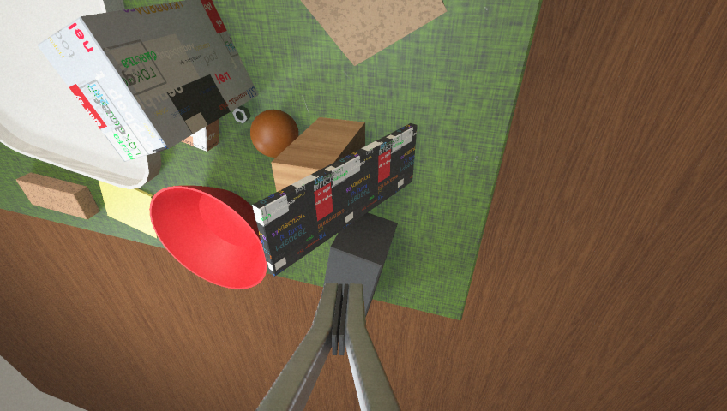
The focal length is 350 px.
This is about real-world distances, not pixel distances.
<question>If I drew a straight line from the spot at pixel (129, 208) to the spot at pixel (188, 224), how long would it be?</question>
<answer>Approximately 4.1 inches.</answer>
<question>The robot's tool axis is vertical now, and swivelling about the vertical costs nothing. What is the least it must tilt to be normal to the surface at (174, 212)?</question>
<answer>Approximately 55 degrees.</answer>
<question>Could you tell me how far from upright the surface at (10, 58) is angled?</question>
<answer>Approximately 90 degrees.</answer>
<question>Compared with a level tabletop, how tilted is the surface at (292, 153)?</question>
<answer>Approximately 90 degrees.</answer>
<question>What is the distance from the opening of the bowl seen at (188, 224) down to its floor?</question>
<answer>Approximately 1.6 inches.</answer>
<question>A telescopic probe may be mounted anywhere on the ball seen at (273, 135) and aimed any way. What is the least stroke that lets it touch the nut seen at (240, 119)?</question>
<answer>Approximately 0.7 inches.</answer>
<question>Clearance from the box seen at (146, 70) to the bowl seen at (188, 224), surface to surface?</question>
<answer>Approximately 2.7 inches.</answer>
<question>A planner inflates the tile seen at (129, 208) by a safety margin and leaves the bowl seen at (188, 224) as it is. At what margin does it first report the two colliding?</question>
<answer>Approximately 2.1 inches.</answer>
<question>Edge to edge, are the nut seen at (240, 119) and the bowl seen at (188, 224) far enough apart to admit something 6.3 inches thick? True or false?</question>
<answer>False.</answer>
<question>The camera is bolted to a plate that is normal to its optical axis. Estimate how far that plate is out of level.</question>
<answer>Approximately 39 degrees.</answer>
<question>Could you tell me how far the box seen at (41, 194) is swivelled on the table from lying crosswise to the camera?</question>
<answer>Approximately 2 degrees.</answer>
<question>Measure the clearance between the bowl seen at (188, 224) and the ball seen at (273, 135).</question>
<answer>Approximately 2.7 inches.</answer>
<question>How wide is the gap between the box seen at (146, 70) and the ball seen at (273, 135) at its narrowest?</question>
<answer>Approximately 0.5 inches.</answer>
